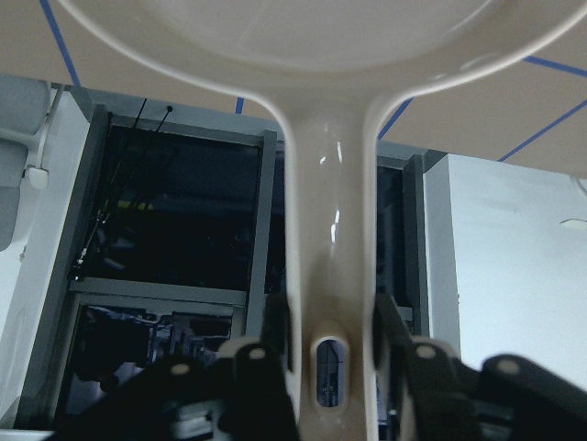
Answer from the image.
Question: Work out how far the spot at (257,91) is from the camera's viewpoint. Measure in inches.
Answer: Approx. 6.3 in.

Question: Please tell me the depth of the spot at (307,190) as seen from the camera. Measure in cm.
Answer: Approx. 15.0 cm.

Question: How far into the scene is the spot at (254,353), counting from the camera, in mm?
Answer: Approx. 103 mm.

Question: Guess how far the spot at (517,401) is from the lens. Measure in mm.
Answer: Approx. 95 mm.

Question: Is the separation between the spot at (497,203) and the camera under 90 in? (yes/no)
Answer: Yes.

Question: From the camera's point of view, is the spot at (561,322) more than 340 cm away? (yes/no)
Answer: No.

